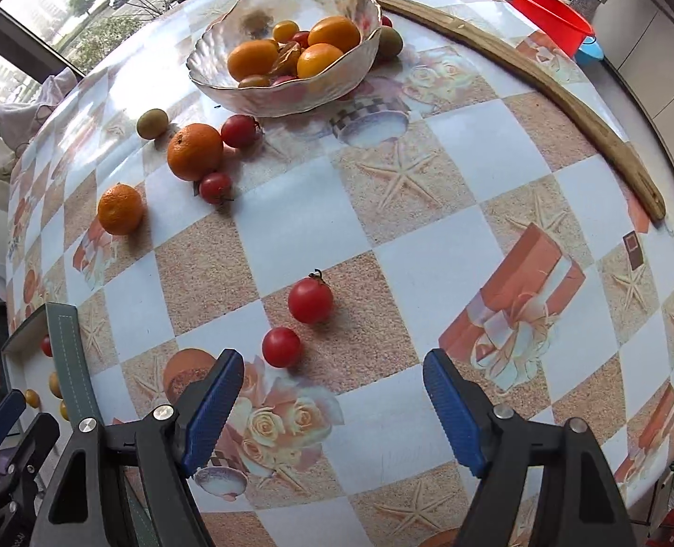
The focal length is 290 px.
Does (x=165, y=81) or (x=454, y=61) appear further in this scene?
(x=165, y=81)

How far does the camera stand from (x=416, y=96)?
0.160 meters

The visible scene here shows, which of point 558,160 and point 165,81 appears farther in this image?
point 165,81

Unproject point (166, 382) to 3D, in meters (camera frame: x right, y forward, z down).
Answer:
(-0.112, 0.156, 0.071)

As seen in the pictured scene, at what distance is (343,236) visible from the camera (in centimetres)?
15.3

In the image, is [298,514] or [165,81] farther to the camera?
[165,81]

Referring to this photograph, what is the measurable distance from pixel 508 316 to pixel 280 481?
0.162 metres

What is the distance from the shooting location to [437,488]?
0.125 metres

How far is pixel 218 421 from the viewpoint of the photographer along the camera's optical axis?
0.078m

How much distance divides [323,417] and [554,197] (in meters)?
0.189

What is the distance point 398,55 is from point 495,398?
236mm

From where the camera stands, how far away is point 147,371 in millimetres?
160

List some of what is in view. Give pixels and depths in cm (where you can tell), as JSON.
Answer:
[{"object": "red basin", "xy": [551, 19]}, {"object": "green fruit", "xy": [152, 123], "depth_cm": 17.0}]

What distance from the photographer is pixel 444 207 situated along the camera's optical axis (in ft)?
0.485

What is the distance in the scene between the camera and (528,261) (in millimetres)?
137

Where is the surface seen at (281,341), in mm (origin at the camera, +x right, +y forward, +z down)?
(-26, 134, 32)

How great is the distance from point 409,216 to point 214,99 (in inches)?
5.23

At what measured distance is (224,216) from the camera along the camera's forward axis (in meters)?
0.166
